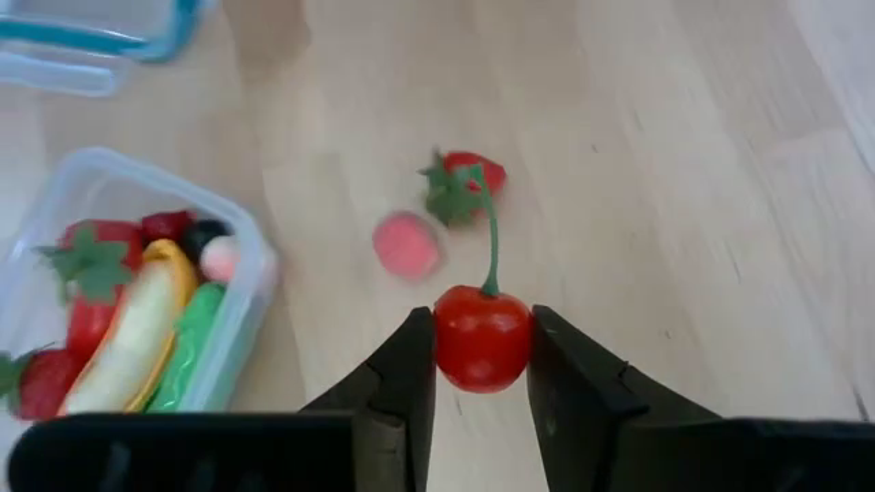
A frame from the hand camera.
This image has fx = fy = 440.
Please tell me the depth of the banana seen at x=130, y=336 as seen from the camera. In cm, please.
Roughly 21 centimeters from the viewpoint.
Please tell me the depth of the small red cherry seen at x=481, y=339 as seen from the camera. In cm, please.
Roughly 9 centimeters from the viewpoint.
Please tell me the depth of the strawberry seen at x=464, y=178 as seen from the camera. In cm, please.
Roughly 20 centimeters from the viewpoint.
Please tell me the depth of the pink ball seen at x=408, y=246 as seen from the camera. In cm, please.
Roughly 20 centimeters from the viewpoint.
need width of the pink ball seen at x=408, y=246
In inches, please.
Close to 1 inch.
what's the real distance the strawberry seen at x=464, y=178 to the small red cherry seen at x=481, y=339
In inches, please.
My estimate is 5 inches.
